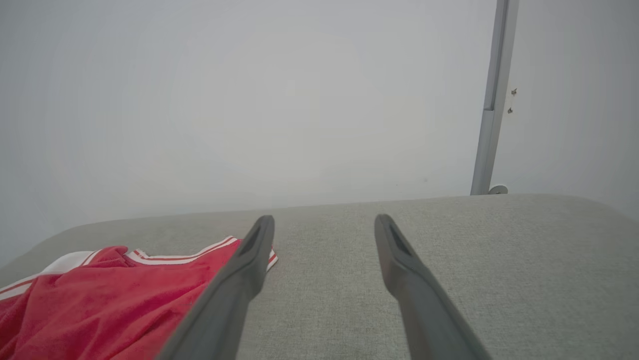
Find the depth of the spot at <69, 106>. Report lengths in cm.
55.4
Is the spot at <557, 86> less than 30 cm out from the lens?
no
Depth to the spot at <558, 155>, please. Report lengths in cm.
53.9
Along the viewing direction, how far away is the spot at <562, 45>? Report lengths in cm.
45.4
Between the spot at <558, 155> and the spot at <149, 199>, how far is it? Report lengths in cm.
100.7
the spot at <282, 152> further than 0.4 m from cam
yes
